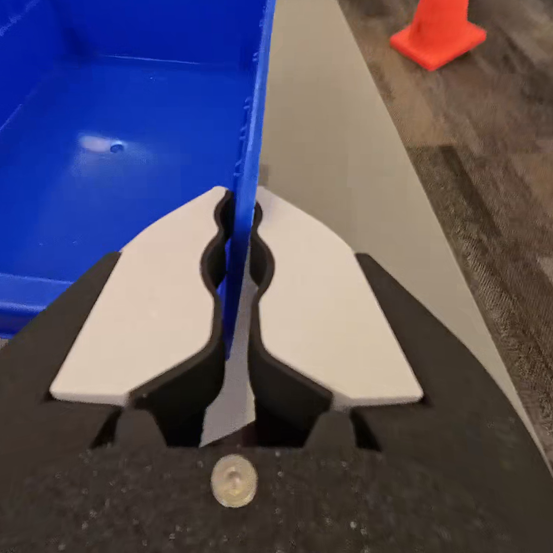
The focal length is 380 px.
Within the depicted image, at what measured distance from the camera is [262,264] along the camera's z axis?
9.8cm

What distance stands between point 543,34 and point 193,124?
2.312 meters

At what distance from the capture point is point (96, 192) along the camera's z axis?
0.227 metres

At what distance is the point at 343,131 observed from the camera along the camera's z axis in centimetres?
41.1

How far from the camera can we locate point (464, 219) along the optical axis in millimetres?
1253

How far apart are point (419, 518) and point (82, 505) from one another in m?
0.041

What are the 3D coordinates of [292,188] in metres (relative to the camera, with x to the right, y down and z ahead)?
(0.013, -0.090, 0.368)

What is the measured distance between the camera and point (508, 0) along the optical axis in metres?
1.988

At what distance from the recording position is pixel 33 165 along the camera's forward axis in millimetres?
233

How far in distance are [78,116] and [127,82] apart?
57 mm

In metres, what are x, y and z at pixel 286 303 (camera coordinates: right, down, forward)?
(0.001, 0.005, 0.083)

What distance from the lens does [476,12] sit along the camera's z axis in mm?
1925

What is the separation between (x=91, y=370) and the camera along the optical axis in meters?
0.067

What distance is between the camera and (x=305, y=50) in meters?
0.493

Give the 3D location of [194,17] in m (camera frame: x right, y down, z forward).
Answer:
(-0.071, -0.219, 0.283)

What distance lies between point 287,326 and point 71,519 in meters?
0.045

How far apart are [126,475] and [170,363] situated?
0.020 m
